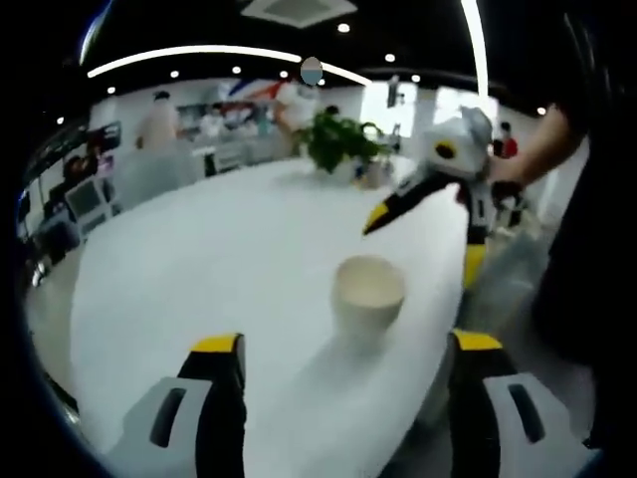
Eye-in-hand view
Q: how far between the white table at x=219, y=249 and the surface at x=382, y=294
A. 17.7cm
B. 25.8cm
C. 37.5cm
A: C
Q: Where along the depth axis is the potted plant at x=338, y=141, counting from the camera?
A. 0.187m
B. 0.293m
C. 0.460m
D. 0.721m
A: D
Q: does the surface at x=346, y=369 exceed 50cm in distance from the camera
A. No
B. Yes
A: A
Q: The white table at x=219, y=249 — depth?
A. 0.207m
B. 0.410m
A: B
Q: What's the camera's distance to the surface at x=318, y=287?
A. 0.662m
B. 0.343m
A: B
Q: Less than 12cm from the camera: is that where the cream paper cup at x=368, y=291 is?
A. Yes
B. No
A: B
